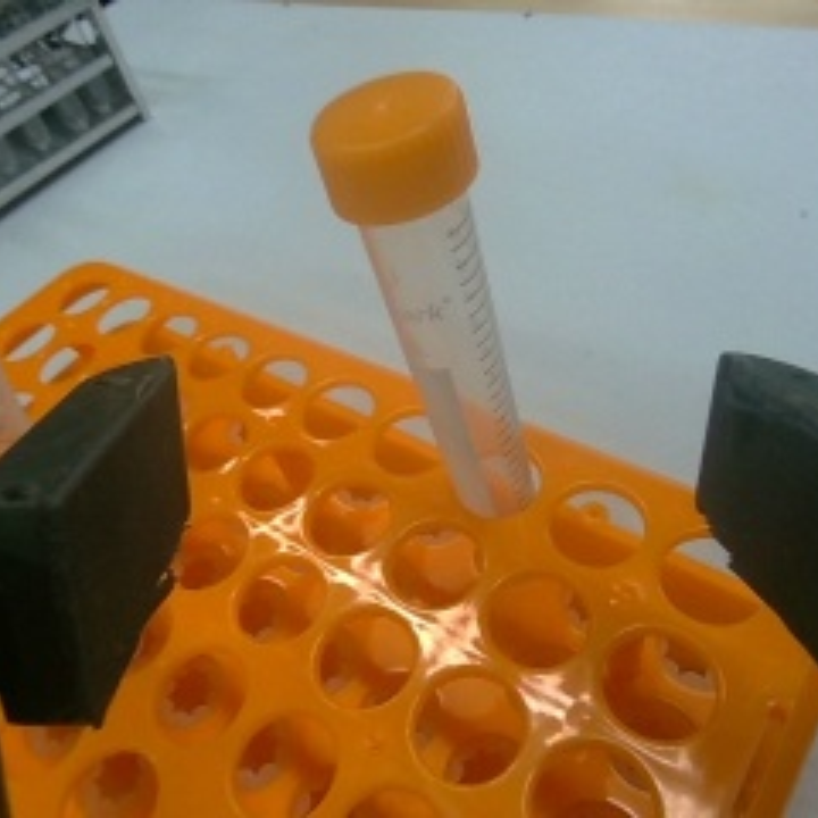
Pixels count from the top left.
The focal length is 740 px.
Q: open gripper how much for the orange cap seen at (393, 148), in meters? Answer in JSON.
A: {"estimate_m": 0.020}
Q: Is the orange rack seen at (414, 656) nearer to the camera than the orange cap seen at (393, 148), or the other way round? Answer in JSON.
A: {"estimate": "orange cap"}
